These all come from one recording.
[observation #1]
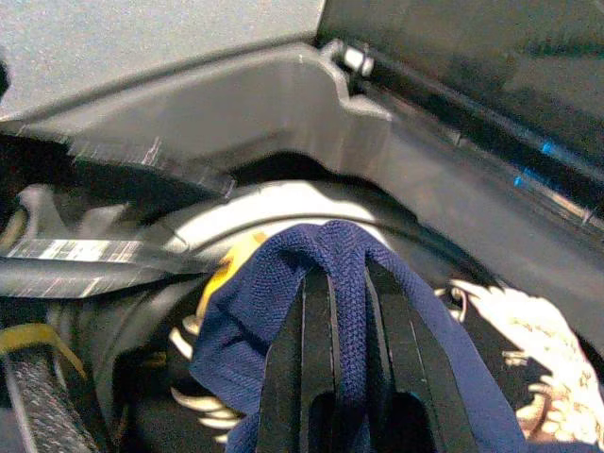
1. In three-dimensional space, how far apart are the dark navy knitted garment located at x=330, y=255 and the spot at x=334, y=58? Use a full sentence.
The distance of the dark navy knitted garment located at x=330, y=255 from the spot at x=334, y=58 is about 10.6 in.
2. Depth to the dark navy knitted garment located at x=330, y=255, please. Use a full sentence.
The range from the camera to the dark navy knitted garment located at x=330, y=255 is 3.8 in.
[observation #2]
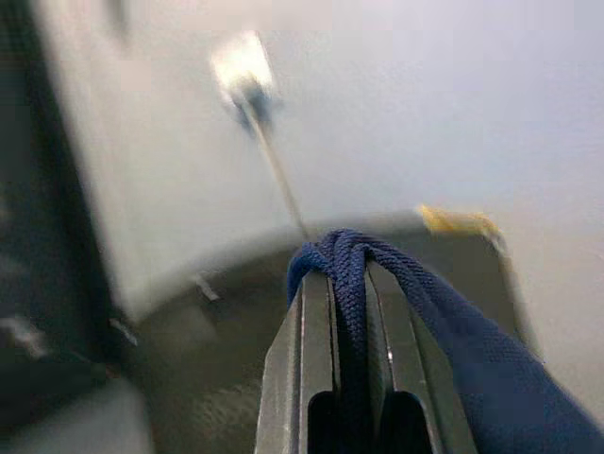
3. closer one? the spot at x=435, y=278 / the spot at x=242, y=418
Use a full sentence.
Comparing how far the spot at x=435, y=278 and the spot at x=242, y=418 are from the camera, the nearer is the spot at x=435, y=278.
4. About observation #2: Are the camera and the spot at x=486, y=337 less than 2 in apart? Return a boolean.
false
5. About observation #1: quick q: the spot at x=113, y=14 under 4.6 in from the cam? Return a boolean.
false
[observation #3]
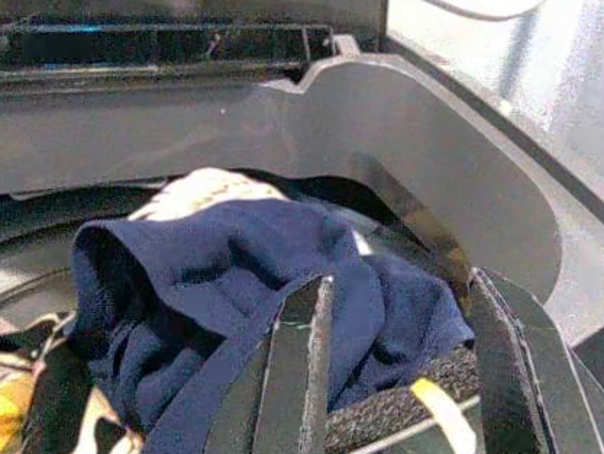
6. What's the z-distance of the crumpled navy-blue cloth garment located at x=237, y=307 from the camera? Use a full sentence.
The crumpled navy-blue cloth garment located at x=237, y=307 lies at roughly 10.1 in from the camera.
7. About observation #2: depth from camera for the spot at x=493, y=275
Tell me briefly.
The camera depth at the spot at x=493, y=275 is 11.4 in.
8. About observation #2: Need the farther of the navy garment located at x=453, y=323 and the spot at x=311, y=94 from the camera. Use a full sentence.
Measured from the camera, the farther of the navy garment located at x=453, y=323 and the spot at x=311, y=94 is the spot at x=311, y=94.
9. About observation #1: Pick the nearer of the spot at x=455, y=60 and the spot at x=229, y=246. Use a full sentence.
Measured from the camera, the closer of the spot at x=455, y=60 and the spot at x=229, y=246 is the spot at x=455, y=60.
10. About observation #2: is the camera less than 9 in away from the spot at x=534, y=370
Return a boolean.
true
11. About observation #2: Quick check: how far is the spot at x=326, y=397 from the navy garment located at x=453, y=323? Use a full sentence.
distance from the spot at x=326, y=397 to the navy garment located at x=453, y=323 is roughly 2.2 in
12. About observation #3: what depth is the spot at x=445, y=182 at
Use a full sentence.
Along the camera's viewing axis, the spot at x=445, y=182 is 13.8 in out.
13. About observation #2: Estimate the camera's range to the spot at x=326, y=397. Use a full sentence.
Along the camera's viewing axis, the spot at x=326, y=397 is 2.6 in out.
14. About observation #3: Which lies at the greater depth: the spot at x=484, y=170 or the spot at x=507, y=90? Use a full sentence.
From the camera's viewpoint, the farther of the spot at x=484, y=170 and the spot at x=507, y=90 is the spot at x=507, y=90.
